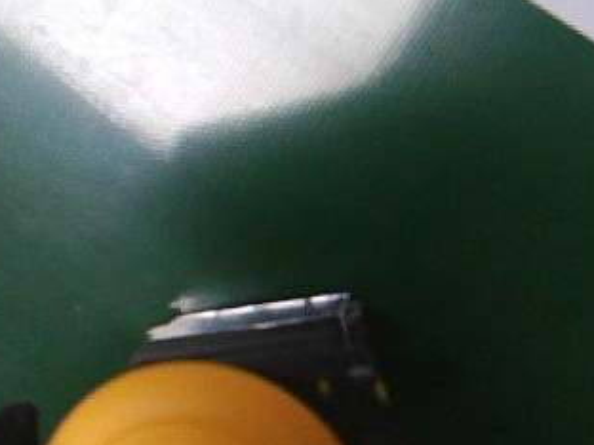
Which of pixel (219,385) and pixel (138,97) is the camera farther from?
[A] pixel (219,385)
[B] pixel (138,97)
B
Quick sanity check: pixel (98,360) more than 0.07 metres out from the camera?
[A] No
[B] Yes
B
need distance pixel (219,385) to pixel (286,118)
[A] 0.08 metres
[B] 0.02 metres
[C] 0.04 metres
[D] 0.16 metres
A
Tell me the distance from the camera to pixel (252,202).
[A] 0.17 metres
[B] 0.27 metres
[C] 0.43 metres
[D] 0.67 metres
A
Is pixel (242,137) more than 0.2 metres from where the picture was taken?
[A] Yes
[B] No
B
